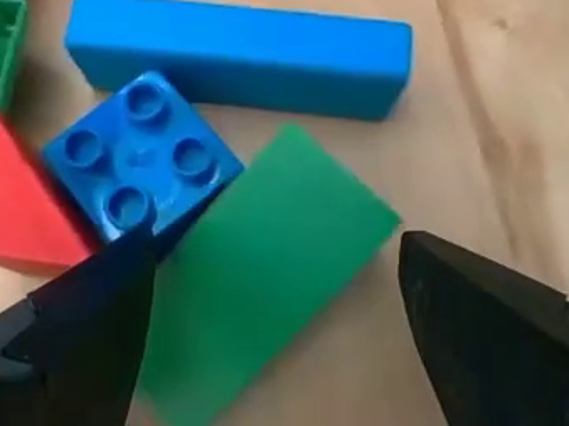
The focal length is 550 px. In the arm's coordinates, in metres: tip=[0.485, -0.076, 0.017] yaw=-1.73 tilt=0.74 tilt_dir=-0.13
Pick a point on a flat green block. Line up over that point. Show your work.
Flat green block: pixel (268, 275)
Spot straight below the gripper: (278, 263)
Error right in the image ≈ -0.001 m
Error up in the image ≈ -0.003 m
Image right, in the arm's axes = (cos(yaw), sin(yaw)) = (cos(-1.73), sin(-1.73)) = (-0.159, -0.987)
Image up, in the arm's axes = (-sin(yaw), cos(yaw)) = (0.987, -0.159)
Move = error right · image right + error up · image up = -0.001 · (-0.159, -0.987) + (-0.003) · (0.987, -0.159) = (-0.003, 0.001) m
New position = tip + move = (0.485, -0.076) + (-0.003, 0.001) = (0.482, -0.075) m
Length of the move = √((-0.003)² + 0.001²) = 0.003 m
Lined up already (within 0.02 m)? 0.003 < 0.02, so yes
